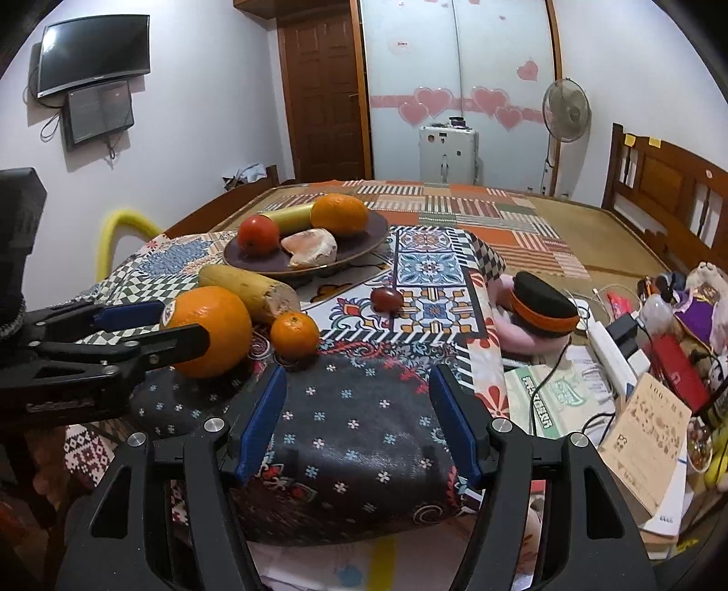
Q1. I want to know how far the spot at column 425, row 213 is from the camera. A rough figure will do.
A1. Looks like 0.92 m.

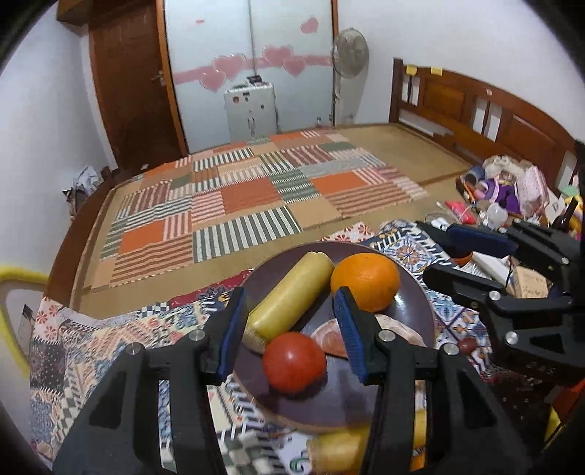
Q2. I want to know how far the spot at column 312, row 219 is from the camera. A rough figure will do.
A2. Looks like 0.62 m.

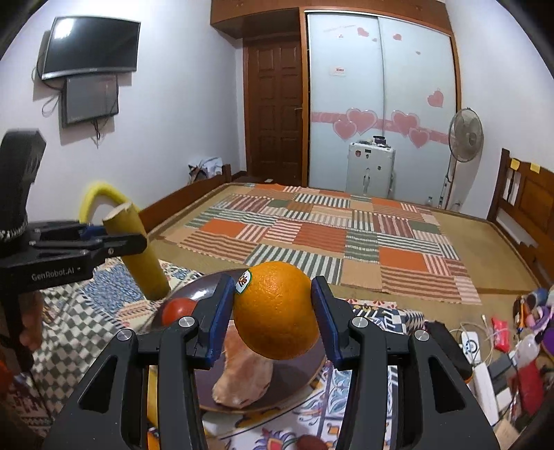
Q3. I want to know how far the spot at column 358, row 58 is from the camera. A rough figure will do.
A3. Looks like 1.35 m.

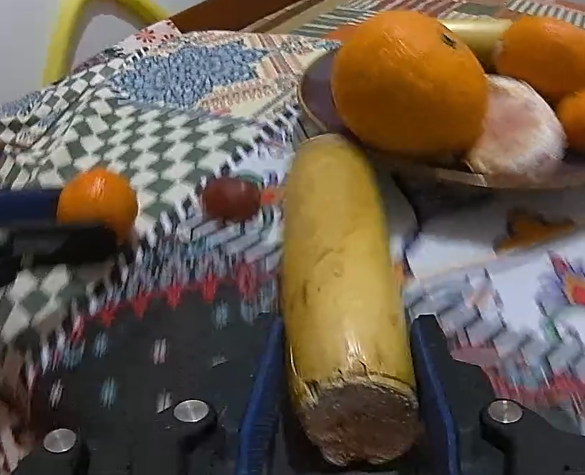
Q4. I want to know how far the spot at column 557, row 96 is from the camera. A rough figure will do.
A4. Looks like 0.18 m.

